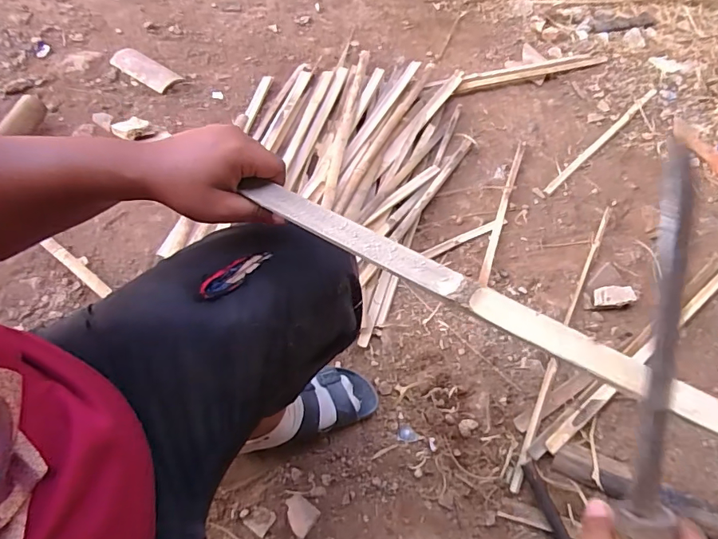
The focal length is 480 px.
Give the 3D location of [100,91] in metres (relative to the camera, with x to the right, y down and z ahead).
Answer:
(-0.665, -0.458, 1.221)

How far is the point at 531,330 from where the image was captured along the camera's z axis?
0.33 meters

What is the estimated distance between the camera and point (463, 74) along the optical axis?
4.601 ft

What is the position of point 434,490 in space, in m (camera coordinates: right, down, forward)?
(0.124, 0.365, 0.784)

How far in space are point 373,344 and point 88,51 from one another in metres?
1.12

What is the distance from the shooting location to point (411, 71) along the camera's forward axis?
4.350 feet

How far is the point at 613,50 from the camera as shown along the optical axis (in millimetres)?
1510

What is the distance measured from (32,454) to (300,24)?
1.51 meters

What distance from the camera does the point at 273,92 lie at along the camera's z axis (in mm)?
1276

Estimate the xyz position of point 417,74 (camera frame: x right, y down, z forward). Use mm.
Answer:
(165, -547, 1334)

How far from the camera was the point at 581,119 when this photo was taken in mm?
1375

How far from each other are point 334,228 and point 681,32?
1.78 m

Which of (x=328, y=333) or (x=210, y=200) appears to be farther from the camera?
(x=328, y=333)

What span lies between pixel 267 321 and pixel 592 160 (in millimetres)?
1142

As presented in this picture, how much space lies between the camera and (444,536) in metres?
0.75

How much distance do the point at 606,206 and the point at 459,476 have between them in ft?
2.55

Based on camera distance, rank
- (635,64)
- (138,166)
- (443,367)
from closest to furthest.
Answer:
(138,166) < (443,367) < (635,64)

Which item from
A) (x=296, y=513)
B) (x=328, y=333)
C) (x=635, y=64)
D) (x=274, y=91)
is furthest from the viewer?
(x=635, y=64)

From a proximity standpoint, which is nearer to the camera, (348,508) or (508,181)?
(348,508)

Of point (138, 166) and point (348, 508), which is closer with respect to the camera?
point (138, 166)

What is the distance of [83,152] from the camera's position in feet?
1.29

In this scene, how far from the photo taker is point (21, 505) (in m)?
0.27

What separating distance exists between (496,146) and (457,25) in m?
0.59
